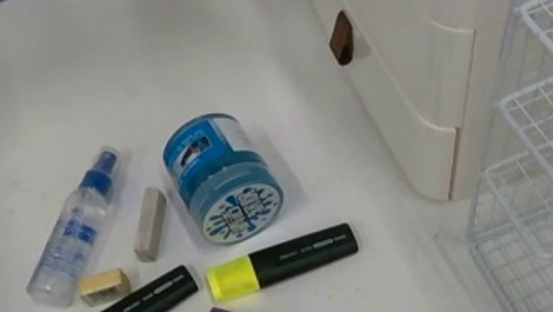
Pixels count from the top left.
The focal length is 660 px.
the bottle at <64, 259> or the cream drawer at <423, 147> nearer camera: the cream drawer
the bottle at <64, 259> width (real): 3.0 cm
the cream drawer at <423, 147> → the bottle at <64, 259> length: 26.1 cm
